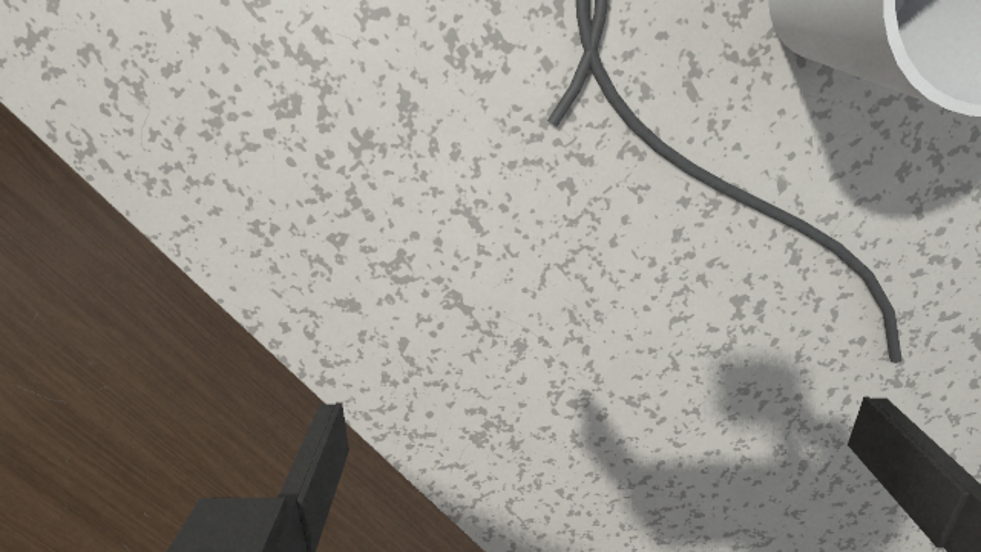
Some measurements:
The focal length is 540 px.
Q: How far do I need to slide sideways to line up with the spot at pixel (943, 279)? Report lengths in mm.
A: Just about 207mm to the right.
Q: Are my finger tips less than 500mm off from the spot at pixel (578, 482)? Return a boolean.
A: True
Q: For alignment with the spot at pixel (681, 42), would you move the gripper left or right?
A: right
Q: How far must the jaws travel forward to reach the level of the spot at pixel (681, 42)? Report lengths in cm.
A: Close to 16.1cm.
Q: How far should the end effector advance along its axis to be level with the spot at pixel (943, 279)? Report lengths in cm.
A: I'd say 15.8cm.
